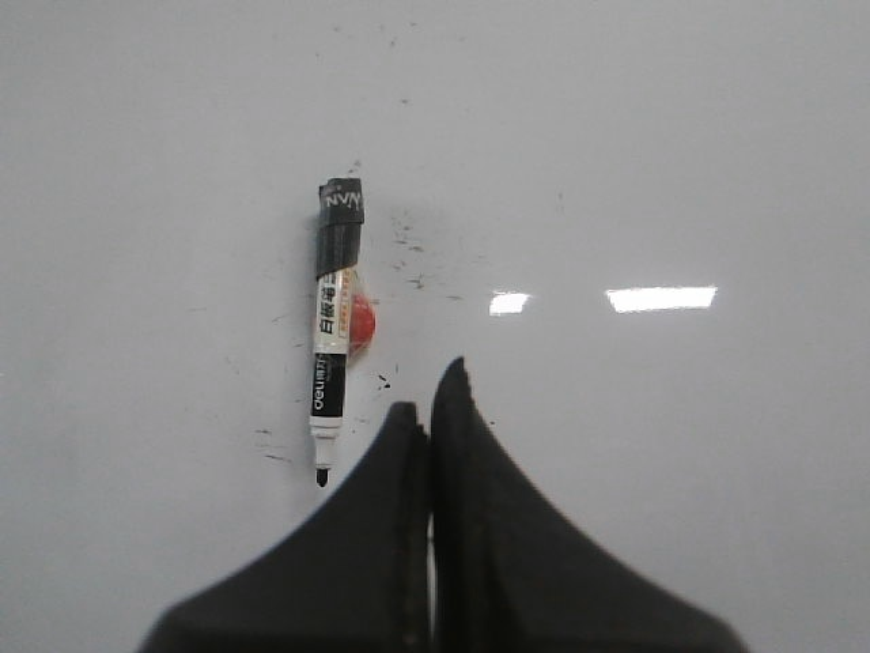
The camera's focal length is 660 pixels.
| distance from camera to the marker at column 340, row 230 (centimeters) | 30 |
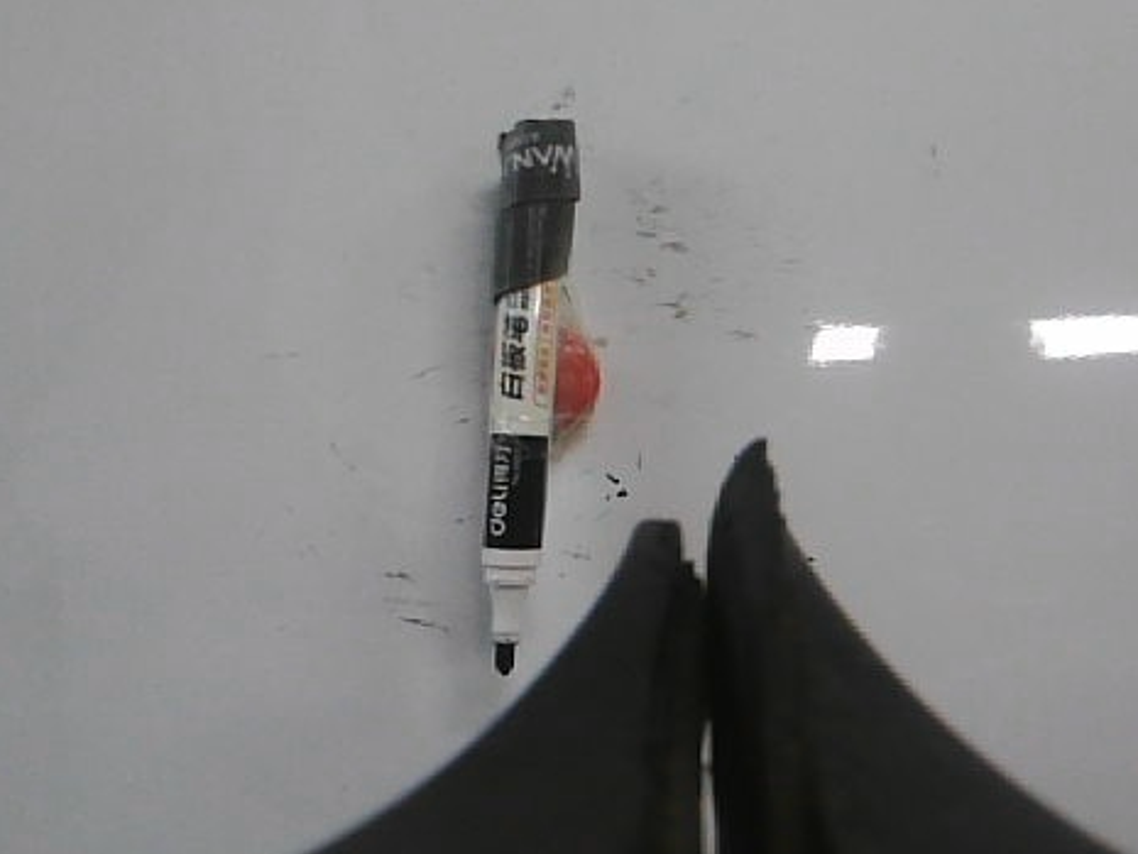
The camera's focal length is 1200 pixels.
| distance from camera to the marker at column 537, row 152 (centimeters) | 30 |
